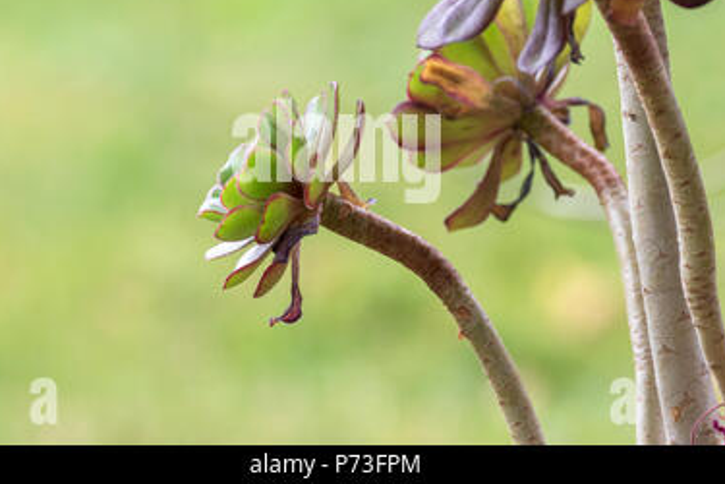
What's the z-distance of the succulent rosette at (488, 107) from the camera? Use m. 0.750
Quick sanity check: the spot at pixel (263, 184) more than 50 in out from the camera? no
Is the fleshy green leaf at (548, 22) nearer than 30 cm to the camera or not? no
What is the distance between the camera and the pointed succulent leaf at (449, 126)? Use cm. 75.4
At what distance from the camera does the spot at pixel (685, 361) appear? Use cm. 67.8
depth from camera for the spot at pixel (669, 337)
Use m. 0.677
